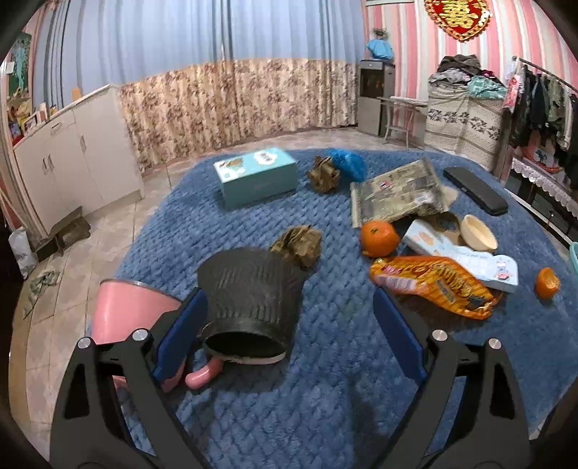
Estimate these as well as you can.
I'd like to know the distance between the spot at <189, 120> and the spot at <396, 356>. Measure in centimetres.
231 cm.
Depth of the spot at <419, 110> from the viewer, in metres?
1.95 m.
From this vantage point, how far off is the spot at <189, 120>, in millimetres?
1829 mm.
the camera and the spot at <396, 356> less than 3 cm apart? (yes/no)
No.
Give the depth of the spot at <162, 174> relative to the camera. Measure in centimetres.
179 cm.
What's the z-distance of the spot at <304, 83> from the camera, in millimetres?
2213 mm.
